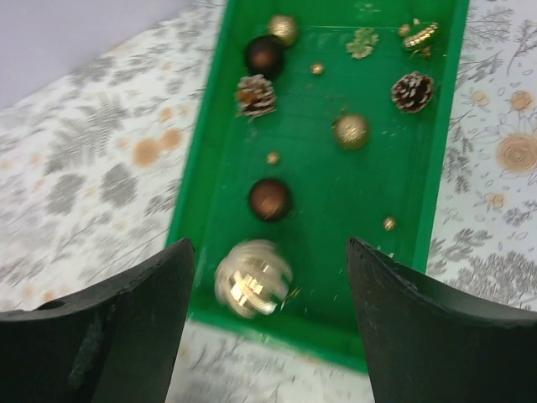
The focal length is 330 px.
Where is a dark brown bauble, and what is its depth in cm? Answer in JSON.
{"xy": [269, 199], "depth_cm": 33.4}
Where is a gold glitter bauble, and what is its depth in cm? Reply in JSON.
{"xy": [351, 128], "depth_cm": 33.1}
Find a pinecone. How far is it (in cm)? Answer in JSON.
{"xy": [413, 90], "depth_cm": 32.1}
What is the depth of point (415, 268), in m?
0.273
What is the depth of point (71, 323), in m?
0.060
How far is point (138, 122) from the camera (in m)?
0.446
